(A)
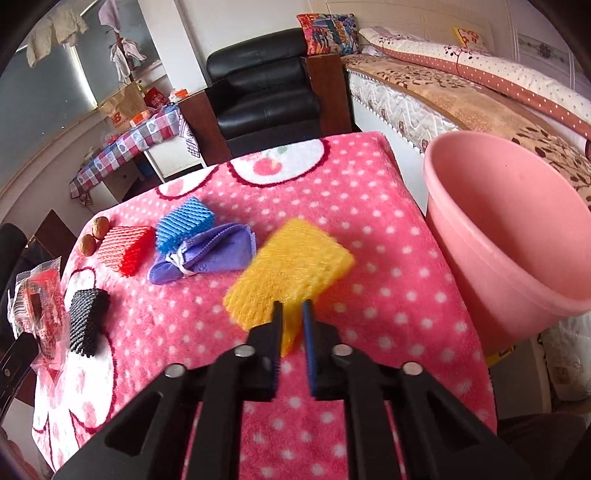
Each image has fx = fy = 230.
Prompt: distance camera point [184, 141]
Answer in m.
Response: 1.179

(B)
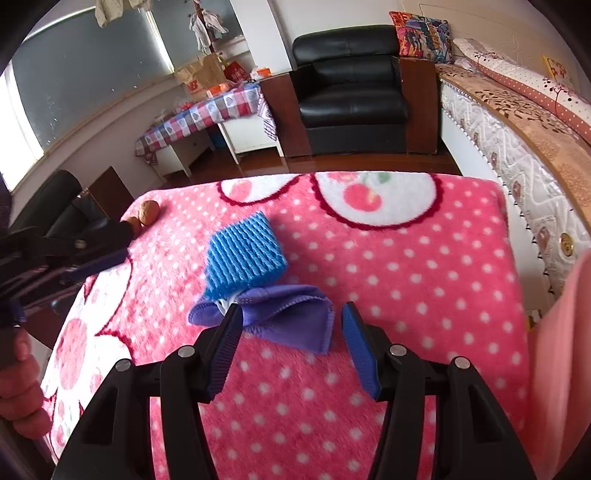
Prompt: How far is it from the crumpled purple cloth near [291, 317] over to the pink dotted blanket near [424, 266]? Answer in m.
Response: 0.095

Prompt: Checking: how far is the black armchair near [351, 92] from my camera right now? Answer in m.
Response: 0.962

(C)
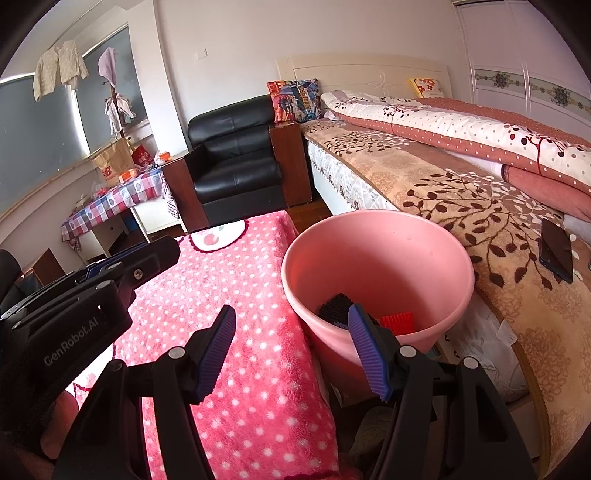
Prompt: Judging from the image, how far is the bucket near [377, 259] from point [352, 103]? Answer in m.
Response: 1.174

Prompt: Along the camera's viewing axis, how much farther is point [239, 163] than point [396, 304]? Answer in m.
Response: 1.009

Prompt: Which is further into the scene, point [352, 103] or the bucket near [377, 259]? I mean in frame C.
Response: point [352, 103]

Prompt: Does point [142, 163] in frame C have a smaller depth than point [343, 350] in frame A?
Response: no

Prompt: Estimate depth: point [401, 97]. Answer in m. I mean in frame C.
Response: 1.575

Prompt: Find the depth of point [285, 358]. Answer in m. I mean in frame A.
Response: 0.124

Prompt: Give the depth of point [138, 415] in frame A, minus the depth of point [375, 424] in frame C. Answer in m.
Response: -0.369

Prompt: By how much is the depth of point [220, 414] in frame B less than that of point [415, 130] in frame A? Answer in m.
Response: 0.414

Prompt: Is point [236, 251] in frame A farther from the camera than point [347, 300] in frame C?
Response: no

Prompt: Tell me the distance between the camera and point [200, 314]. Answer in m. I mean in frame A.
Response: 0.157

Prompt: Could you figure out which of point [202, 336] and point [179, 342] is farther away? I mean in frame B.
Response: point [179, 342]

